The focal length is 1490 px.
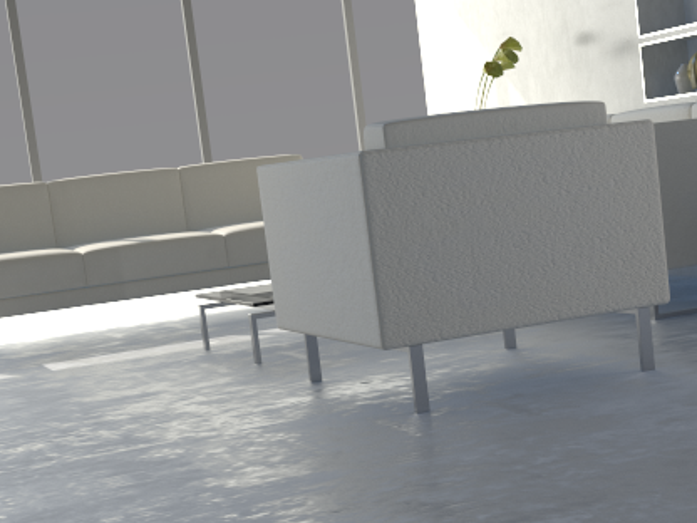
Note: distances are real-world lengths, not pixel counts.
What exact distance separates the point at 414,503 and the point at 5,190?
13.9 ft

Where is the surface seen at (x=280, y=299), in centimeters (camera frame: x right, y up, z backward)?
(-18, -10, -395)

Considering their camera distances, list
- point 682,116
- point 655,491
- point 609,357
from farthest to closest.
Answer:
1. point 682,116
2. point 609,357
3. point 655,491

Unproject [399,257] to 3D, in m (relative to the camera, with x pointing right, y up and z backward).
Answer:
(0.11, 0.01, -3.28)

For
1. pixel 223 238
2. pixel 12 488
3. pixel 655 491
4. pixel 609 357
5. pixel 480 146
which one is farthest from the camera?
pixel 223 238

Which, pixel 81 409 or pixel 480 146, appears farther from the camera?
pixel 81 409

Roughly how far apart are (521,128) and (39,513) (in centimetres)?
142

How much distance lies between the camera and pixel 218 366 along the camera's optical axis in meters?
4.66

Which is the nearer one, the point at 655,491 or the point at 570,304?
the point at 655,491

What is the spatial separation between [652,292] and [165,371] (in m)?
1.79

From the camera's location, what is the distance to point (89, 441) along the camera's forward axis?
11.5 feet

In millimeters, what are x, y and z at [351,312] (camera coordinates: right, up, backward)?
(7, -119, -3439)

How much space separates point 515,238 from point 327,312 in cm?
51

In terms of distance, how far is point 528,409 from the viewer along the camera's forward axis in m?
3.19

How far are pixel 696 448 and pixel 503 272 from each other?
0.88m

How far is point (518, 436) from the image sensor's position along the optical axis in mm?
2903

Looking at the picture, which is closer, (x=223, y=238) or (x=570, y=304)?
(x=570, y=304)

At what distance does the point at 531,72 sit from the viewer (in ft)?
22.3

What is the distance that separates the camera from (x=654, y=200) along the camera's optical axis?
350 centimetres

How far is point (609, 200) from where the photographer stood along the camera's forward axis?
3458 millimetres

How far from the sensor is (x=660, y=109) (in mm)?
5374

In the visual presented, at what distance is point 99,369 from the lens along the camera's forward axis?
496 cm

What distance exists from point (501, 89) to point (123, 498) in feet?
15.2
